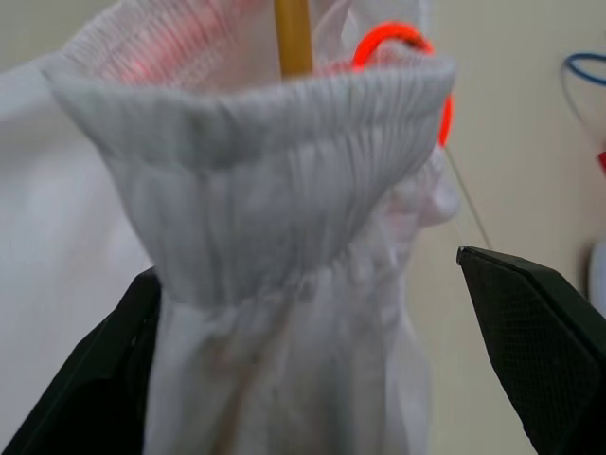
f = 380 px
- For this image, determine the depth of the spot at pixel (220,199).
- Around 6.6 centimetres
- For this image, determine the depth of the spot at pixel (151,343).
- Around 6.6 centimetres
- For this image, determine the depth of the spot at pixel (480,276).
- Around 9.0 centimetres
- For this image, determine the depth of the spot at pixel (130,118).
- Around 6.0 centimetres
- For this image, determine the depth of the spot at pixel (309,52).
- Around 7.8 centimetres
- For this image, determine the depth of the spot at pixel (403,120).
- Around 7.0 centimetres
